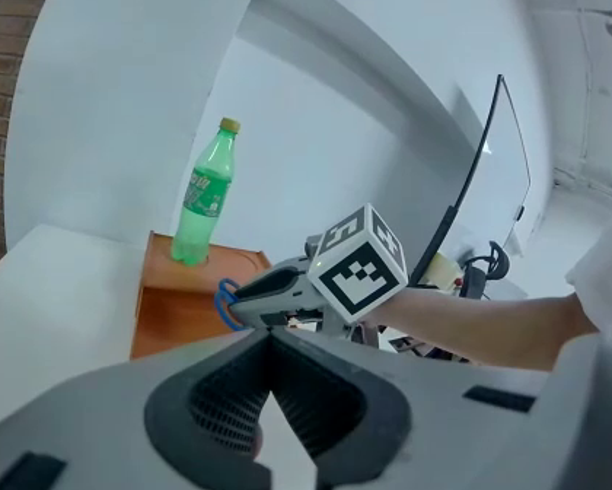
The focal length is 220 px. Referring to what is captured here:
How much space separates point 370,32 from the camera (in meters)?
0.451

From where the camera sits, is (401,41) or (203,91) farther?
(401,41)

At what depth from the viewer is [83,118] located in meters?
0.235

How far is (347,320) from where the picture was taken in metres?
0.198

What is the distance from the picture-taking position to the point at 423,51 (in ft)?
1.779

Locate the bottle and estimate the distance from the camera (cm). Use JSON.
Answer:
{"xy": [204, 201], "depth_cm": 28.8}

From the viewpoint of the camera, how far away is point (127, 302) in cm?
27.2

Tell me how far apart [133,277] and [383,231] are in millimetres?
402

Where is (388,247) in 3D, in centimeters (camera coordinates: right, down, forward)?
(7.0, 0.2, 18.8)

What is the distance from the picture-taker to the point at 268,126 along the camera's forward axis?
0.586 m

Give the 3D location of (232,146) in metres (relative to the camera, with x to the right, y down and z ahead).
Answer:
(-0.105, -0.146, 0.291)

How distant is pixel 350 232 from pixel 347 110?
26.45 inches

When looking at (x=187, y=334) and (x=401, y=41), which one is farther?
(x=401, y=41)

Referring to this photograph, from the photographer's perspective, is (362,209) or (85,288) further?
(85,288)

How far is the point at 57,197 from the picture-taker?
0.265m

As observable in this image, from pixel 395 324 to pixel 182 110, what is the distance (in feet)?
1.581

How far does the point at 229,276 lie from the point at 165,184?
9.10 inches

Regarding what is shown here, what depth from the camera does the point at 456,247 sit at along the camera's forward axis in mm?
904
